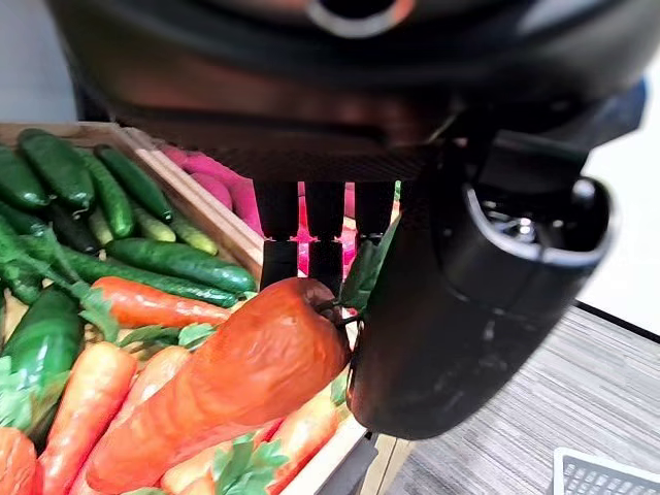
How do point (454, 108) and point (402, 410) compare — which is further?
point (402, 410)

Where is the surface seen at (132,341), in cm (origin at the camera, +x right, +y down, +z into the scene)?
(-18.7, 6.9, 27.0)

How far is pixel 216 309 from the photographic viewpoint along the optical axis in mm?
317

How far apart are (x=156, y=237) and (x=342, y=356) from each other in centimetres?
37.1

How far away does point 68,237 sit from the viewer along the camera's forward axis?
33.4 centimetres

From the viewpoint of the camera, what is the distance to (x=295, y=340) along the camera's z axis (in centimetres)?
8.0

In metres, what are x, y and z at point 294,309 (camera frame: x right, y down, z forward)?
(-0.014, 0.013, 0.081)

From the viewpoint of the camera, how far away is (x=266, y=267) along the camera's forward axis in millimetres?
134

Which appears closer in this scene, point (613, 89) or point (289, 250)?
point (613, 89)

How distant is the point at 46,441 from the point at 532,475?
43.31 inches

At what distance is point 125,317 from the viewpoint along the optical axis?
0.920ft

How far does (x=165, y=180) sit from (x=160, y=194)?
4.1cm

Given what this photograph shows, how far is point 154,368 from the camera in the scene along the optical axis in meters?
0.226

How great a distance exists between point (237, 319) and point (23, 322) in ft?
0.856

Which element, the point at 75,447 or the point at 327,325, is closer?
the point at 327,325

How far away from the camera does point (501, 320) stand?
6.1 centimetres

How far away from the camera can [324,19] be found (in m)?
0.040

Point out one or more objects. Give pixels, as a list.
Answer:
- carrot [228,383]
